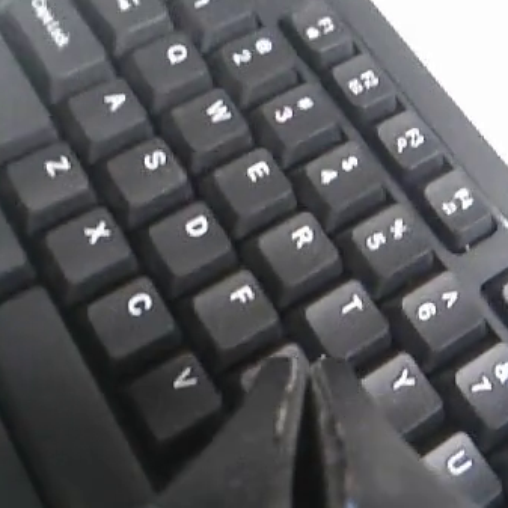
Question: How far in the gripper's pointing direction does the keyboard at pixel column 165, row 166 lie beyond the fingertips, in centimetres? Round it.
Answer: Approximately 6 cm

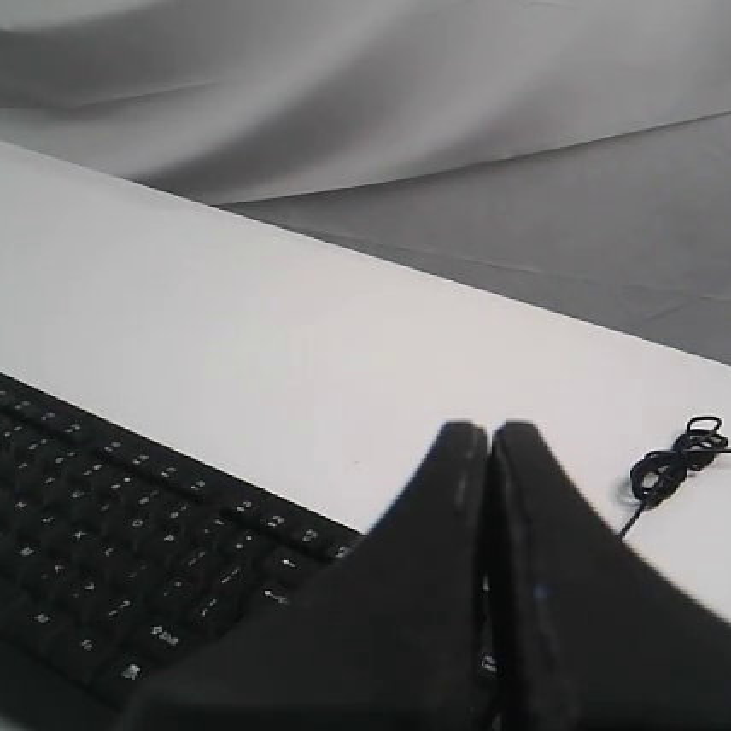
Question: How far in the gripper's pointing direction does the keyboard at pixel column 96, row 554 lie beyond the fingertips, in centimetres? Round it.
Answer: Approximately 20 cm

